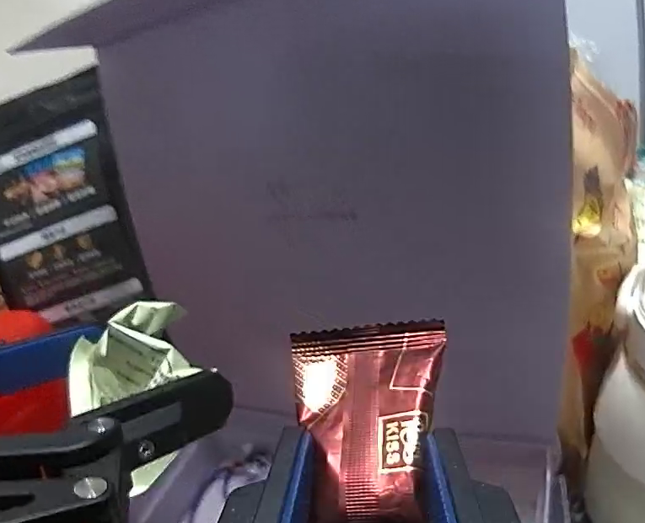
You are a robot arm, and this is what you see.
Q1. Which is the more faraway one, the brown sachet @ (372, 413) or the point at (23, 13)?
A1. the point at (23, 13)

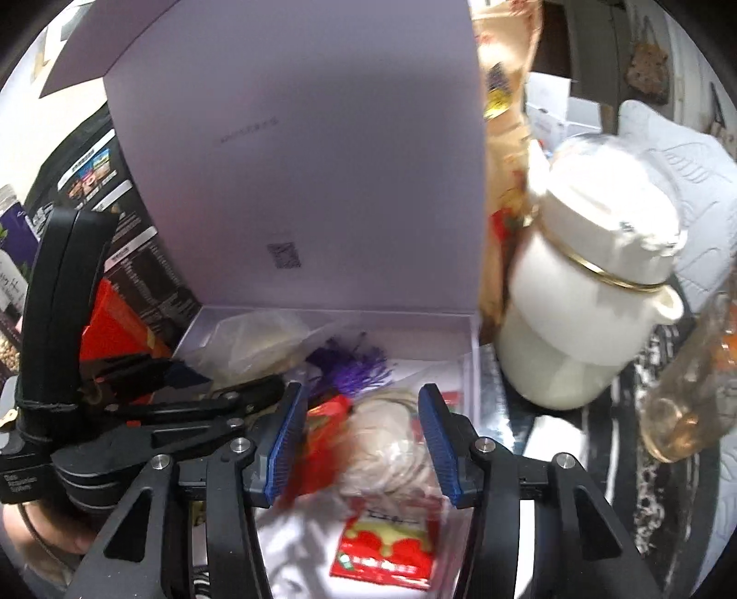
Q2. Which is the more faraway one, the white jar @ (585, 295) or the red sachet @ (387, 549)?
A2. the red sachet

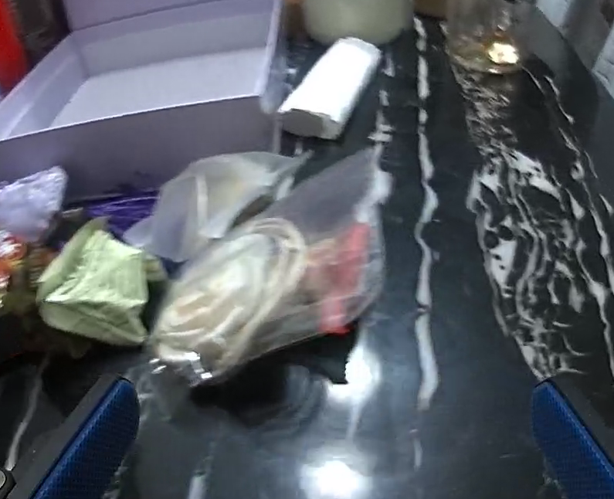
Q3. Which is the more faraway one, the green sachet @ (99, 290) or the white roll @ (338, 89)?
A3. the white roll

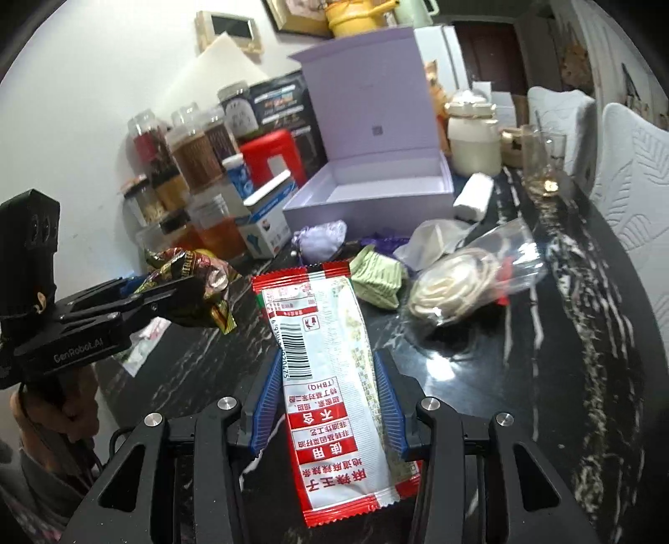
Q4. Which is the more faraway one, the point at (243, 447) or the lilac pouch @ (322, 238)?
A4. the lilac pouch @ (322, 238)

